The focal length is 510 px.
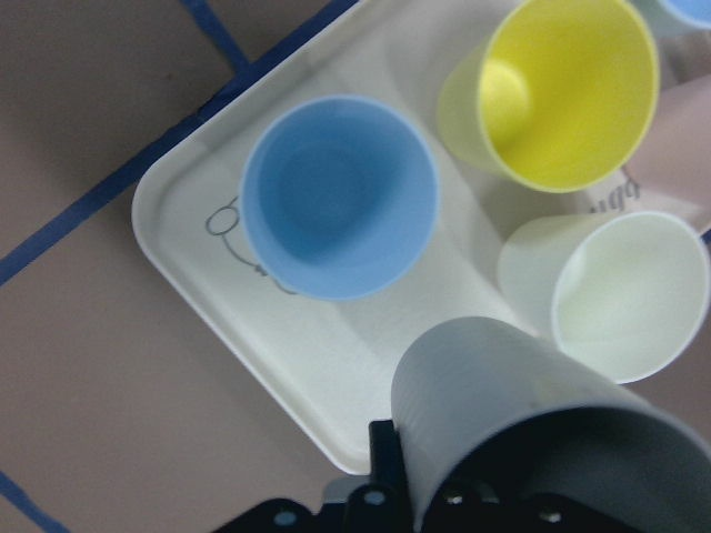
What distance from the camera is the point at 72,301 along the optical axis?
27.3cm

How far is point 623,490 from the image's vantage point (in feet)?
0.503

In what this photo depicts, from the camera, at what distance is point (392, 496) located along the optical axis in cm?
11.3

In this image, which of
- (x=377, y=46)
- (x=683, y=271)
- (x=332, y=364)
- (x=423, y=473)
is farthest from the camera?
(x=332, y=364)

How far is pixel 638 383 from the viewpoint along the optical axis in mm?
357

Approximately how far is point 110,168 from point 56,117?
35 mm

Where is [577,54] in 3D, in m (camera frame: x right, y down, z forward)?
(0.108, -0.105, 0.256)

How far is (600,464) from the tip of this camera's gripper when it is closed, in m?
0.064

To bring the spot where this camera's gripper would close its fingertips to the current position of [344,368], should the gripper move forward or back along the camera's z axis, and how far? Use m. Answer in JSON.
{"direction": "forward", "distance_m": 0.142}

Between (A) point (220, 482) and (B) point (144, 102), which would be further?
(A) point (220, 482)

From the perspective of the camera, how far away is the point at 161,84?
0.876ft

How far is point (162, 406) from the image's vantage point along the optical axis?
0.293m

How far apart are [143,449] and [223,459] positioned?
46mm

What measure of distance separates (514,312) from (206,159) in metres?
0.197

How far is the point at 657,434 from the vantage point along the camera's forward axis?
0.140 m

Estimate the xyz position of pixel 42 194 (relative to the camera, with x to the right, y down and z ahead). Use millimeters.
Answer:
(-164, -37, 265)

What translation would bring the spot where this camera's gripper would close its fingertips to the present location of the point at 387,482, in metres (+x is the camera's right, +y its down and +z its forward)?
(-0.005, -0.007, -0.038)

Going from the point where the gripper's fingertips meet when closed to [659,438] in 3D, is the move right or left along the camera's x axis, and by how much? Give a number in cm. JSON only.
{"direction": "right", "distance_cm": 7.0}

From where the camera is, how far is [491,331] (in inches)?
6.58

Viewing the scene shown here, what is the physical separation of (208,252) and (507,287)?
16.7cm

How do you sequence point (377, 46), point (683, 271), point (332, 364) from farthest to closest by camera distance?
1. point (332, 364)
2. point (377, 46)
3. point (683, 271)

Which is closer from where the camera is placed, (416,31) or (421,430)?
(421,430)

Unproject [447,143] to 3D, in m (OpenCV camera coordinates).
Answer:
(0.048, -0.068, 0.287)

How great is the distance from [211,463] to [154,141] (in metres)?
0.188

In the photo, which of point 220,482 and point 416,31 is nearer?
point 416,31

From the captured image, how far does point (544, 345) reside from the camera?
0.161m

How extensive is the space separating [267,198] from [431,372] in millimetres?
155
